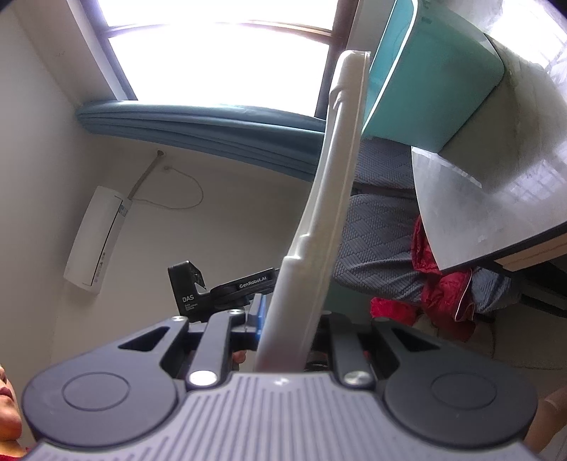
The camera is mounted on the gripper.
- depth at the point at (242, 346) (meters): 0.09
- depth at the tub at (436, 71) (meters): 0.26
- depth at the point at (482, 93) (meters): 0.26
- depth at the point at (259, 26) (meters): 0.85
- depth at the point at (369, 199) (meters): 0.97
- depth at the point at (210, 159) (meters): 1.95
